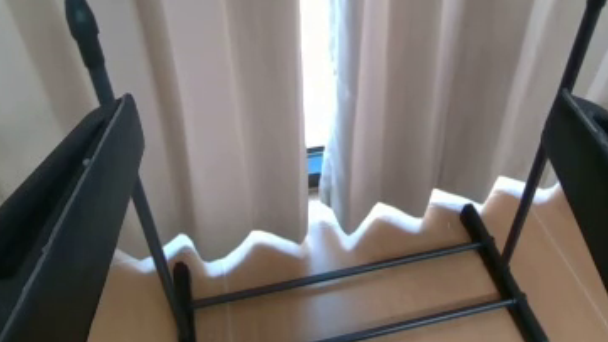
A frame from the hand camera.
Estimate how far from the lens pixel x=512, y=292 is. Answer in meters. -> 1.29 meters
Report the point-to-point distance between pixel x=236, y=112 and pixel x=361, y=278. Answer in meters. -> 0.53 meters
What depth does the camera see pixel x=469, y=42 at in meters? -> 1.13 meters
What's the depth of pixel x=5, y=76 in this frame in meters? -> 0.95 meters
